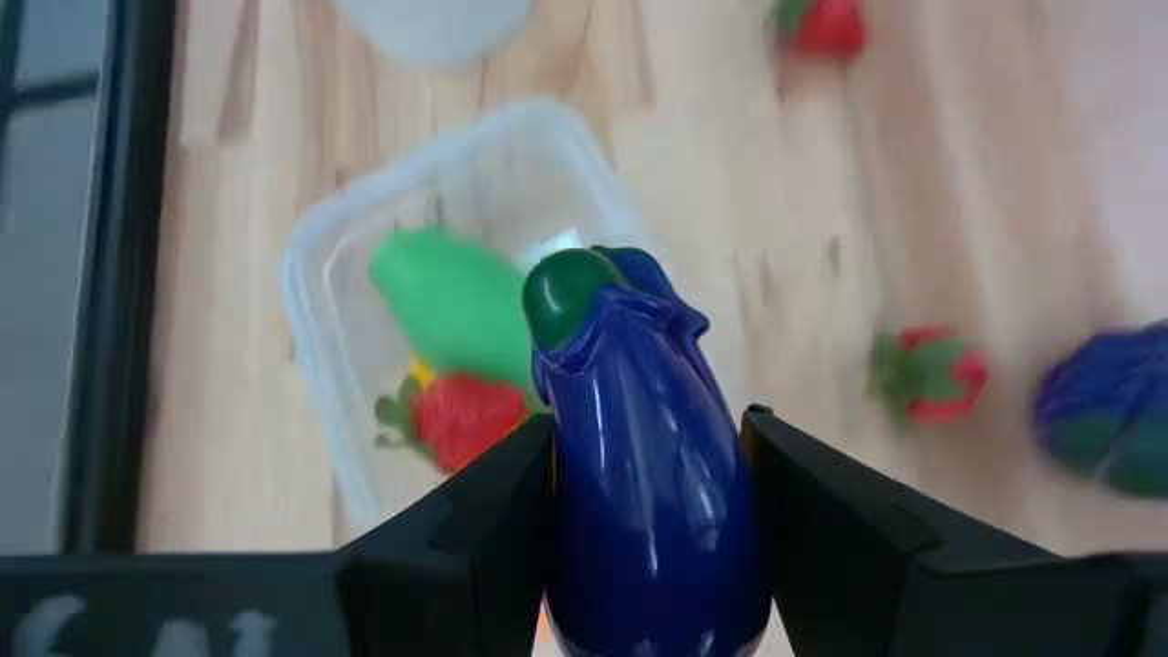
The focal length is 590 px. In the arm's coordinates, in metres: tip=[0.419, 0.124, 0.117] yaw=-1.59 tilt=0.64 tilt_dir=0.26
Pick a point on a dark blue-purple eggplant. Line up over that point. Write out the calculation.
Dark blue-purple eggplant: at (643, 420)
Where the gripper would land: (644, 437)
Error right in the image ~ 0.003 m
Error up in the image ~ -0.001 m
Image right, in the arm's axes = (cos(yaw), sin(yaw)) = (cos(-1.59), sin(-1.59)) = (-0.019, -1.000)
Image up, in the arm's axes = (-sin(yaw), cos(yaw)) = (1.000, -0.019)
Move = error right * image right + error up * image up = 0.003 * (-0.019, -1.000) + (-0.001) * (1.000, -0.019) = (-0.001, -0.003) m
Target = tip + move = (0.419, 0.124) + (-0.001, -0.003) = (0.418, 0.121) m
Length of the move = sqrt((-0.001)**2 + (-0.003)**2) = 0.003 m
Lined up to begin with (within 0.02 m)? 0.003 < 0.02, so yes
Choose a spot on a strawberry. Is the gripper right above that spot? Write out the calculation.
Strawberry: at (460, 418)
Where the gripper would land: (644, 437)
Error right in the image ~ -0.063 m
Error up in the image ~ 0.012 m
Image right, in the arm's axes = (cos(yaw), sin(yaw)) = (cos(-1.59), sin(-1.59)) = (-0.019, -1.000)
Image up, in the arm's axes = (-sin(yaw), cos(yaw)) = (1.000, -0.019)
Move = error right * image right + error up * image up = -0.063 * (-0.019, -1.000) + 0.012 * (1.000, -0.019) = (0.013, 0.063) m
Target = tip + move = (0.419, 0.124) + (0.013, 0.063) = (0.432, 0.187) m
Length of the move = sqrt(0.013**2 + 0.063**2) = 0.064 m
Lined up (within 0.02 m)? 0.064 >= 0.02, so no
